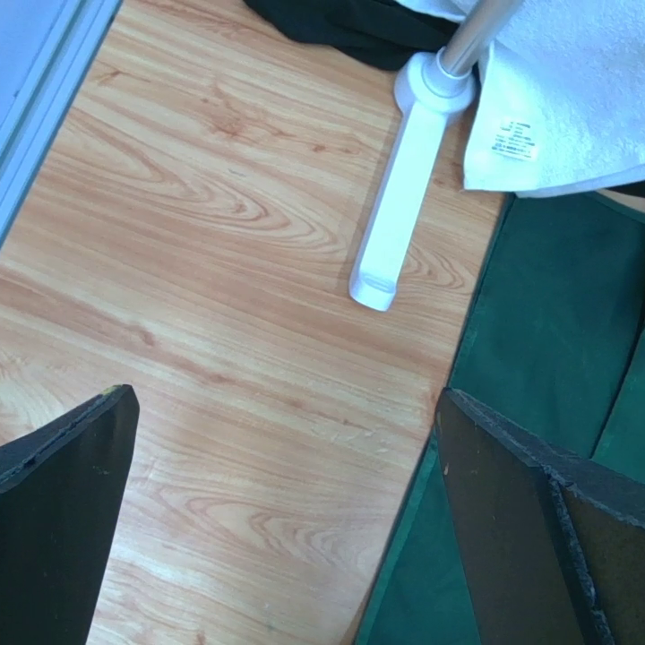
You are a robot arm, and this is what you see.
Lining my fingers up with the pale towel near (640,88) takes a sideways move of 0.203 m to the right.
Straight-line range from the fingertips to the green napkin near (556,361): 0.356 m.
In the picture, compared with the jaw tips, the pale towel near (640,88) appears higher.
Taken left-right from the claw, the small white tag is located 0.156 m to the right.
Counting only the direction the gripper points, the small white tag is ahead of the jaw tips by 0.279 m.
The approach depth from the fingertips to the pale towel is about 0.241 m.
